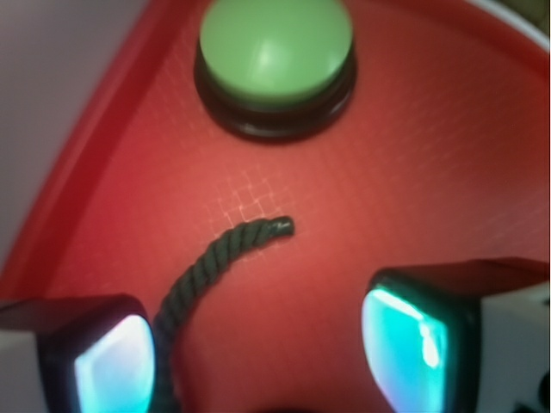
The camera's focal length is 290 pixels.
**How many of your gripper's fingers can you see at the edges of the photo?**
Two

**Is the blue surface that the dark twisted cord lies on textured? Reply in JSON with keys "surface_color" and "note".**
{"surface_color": "red", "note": "The surface under the cord is red, not blue; it has a fine grid-like texture."}

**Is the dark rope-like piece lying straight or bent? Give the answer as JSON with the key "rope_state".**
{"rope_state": "bent"}

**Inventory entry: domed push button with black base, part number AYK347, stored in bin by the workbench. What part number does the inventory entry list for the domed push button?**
AYK347

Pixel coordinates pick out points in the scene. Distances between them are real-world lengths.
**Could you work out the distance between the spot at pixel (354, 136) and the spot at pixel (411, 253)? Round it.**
3 in

